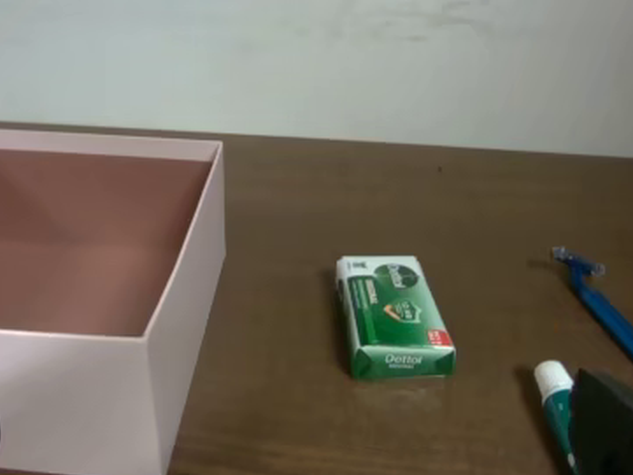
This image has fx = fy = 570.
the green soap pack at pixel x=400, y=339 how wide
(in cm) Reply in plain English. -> The green soap pack at pixel x=400, y=339: about 5.4 cm.
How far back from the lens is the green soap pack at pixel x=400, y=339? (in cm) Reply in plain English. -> Roughly 31.5 cm from the viewpoint.
